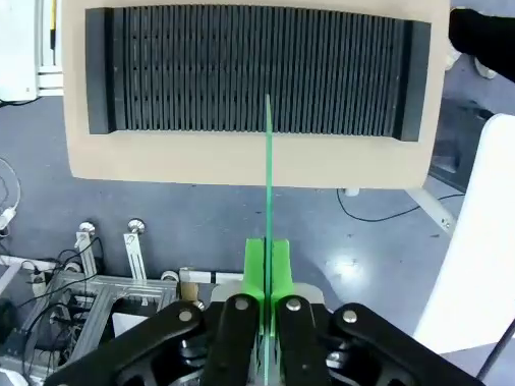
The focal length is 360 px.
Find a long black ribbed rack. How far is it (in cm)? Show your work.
Location: (170, 66)
Endpoints: (255, 131), (258, 6)
Apparent span = √((258 − 255)² + (131 − 6)²) = 125 px
Real span ≈ 17.7 cm
Depth = focal length × real span ÷ apparent span = 360 × 17.7 ÷ 125 = 51.0 cm
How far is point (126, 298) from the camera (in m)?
1.521
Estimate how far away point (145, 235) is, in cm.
161.0
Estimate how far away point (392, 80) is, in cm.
50.3
